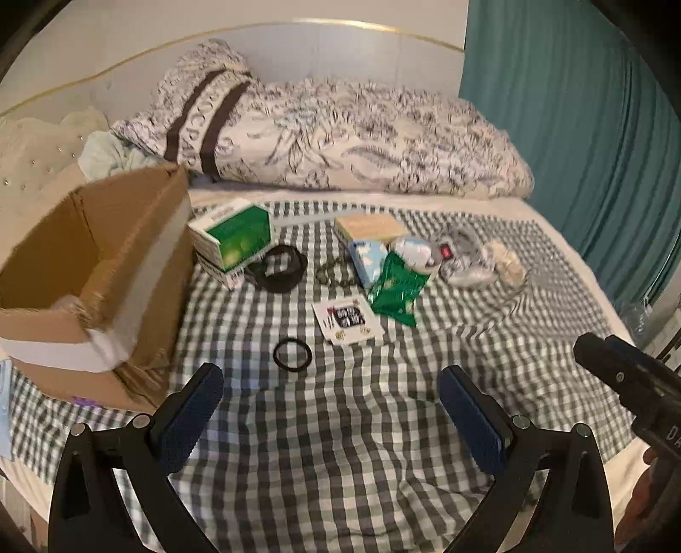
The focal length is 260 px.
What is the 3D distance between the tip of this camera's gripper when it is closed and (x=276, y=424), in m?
0.123

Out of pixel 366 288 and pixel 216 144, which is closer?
pixel 366 288

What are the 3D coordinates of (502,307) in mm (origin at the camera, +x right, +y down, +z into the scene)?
(244, 22, 314)

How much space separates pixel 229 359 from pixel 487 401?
24.1 centimetres

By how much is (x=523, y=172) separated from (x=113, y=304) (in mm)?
1000

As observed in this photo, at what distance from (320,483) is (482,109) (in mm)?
1614

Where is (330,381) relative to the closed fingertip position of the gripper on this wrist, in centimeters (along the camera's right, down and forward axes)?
(0.0, 5.2, 11.3)

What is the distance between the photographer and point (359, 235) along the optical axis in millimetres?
380

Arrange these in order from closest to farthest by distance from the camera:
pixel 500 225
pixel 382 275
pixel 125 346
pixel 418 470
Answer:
pixel 125 346
pixel 418 470
pixel 382 275
pixel 500 225

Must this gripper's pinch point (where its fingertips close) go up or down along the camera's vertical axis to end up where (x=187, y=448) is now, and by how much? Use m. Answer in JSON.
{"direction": "down", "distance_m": 0.018}

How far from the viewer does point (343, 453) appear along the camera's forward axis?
0.634ft

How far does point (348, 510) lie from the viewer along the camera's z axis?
152 millimetres

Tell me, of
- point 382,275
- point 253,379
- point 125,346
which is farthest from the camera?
point 382,275

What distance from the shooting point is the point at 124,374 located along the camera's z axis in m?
0.144

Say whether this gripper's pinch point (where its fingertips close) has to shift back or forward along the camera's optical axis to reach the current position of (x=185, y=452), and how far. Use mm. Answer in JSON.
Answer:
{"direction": "back", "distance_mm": 65}

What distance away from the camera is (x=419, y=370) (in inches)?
9.96

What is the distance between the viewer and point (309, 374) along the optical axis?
0.248 meters

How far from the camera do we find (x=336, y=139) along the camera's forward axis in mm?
488

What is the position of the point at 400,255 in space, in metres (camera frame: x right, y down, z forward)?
(0.096, -0.051, 0.351)

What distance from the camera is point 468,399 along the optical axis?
81 mm

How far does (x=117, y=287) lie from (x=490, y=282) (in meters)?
0.437

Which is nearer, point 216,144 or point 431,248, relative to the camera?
point 431,248

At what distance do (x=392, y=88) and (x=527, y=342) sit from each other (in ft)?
2.622

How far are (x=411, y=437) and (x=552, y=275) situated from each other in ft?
1.453

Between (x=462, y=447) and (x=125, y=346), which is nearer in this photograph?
(x=125, y=346)

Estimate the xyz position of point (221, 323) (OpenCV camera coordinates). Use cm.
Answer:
(-12.4, 3.7, 28.1)

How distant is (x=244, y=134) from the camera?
0.446 meters
